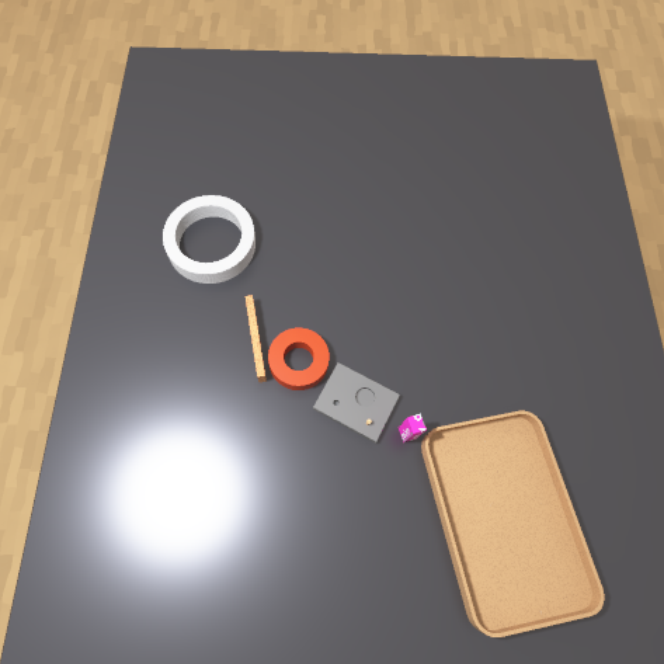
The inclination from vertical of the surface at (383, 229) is 90°.
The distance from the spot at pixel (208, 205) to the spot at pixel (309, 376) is 23.6 cm.
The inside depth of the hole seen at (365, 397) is 0.4 cm.
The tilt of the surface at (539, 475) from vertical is 90°.
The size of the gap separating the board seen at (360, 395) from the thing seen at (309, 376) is 0.6 cm.
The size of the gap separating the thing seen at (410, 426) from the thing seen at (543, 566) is 0.7 cm.
